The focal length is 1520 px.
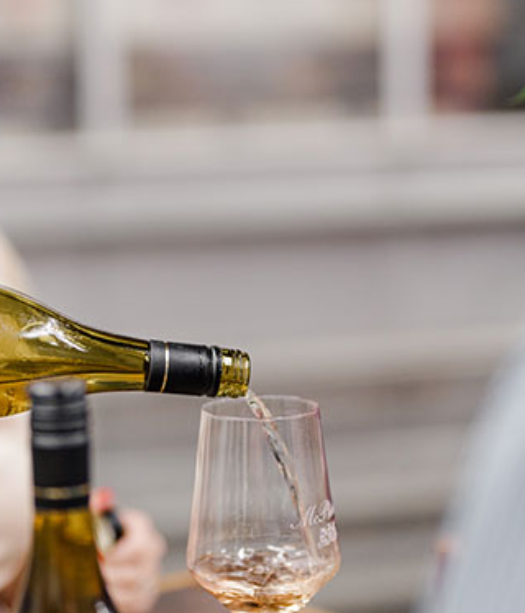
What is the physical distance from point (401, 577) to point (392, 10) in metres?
1.09

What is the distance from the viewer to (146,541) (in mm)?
1366

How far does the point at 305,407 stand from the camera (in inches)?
35.2

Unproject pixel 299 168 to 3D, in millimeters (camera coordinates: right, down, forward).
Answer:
(70, -263, 2898)

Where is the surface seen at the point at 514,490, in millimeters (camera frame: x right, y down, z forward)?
(62, 45, 374)

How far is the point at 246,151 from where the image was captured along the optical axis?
9.41 ft

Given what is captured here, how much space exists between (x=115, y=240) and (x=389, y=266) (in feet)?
1.78

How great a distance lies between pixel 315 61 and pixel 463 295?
55 cm

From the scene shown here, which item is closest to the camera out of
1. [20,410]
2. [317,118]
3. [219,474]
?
[219,474]

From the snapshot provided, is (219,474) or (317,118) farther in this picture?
(317,118)

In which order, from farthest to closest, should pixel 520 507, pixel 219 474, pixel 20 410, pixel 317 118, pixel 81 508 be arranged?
pixel 317 118
pixel 20 410
pixel 219 474
pixel 81 508
pixel 520 507

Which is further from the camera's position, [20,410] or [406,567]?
[406,567]

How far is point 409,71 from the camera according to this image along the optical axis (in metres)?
2.97

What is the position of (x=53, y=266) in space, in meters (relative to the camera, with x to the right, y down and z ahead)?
(-0.39, -0.07, 2.81)

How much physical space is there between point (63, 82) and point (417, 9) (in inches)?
27.3

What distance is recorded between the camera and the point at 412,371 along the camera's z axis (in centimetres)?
292

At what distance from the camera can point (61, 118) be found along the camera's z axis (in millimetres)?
2845

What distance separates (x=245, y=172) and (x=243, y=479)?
204cm

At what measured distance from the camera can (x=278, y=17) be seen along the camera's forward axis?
2.84 metres

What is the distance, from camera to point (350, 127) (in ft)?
9.66

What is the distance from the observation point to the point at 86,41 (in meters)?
2.80

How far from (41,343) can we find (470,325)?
196 cm

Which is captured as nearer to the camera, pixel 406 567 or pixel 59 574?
pixel 59 574
